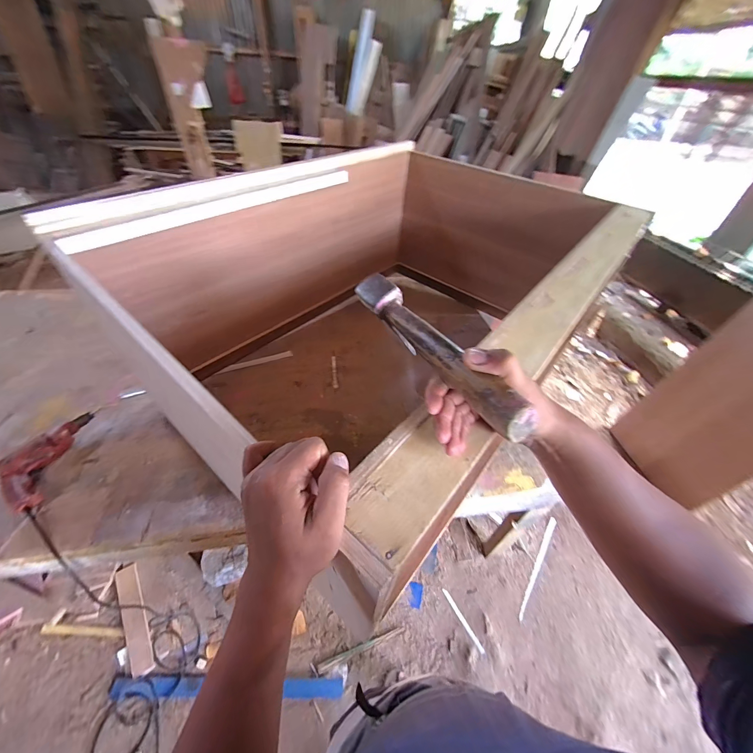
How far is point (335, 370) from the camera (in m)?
1.13
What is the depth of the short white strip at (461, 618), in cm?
125.7
